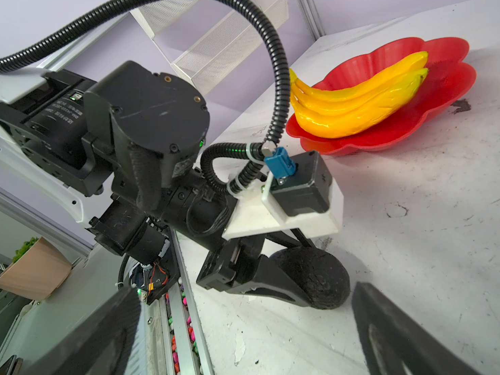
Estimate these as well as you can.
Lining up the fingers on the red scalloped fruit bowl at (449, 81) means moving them 26.7 cm right and 4.6 cm up.
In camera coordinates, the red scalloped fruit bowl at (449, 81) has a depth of 29.1 cm.
